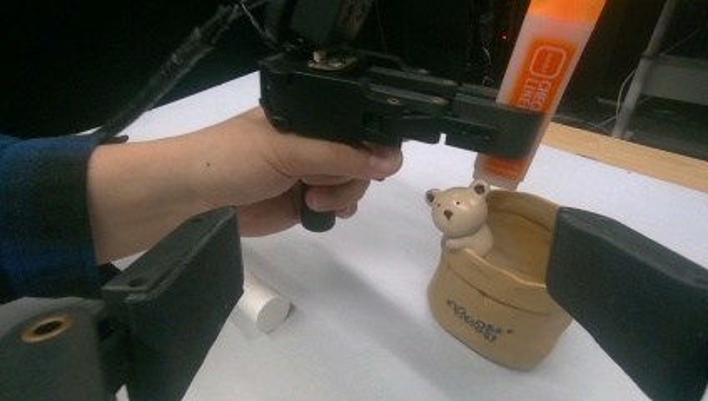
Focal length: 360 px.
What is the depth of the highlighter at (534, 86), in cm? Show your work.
Real span ≈ 2.6 cm
Opposite edges: (505, 73), (560, 98)
Apparent span = sqrt((560 - 505)^2 + (98 - 73)^2) = 60 px
Depth = focal length * real span / apparent span = 360 * 2.6 / 60 = 15.6 cm
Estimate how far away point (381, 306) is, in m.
0.252
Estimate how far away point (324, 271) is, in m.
0.282
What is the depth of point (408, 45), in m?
1.508
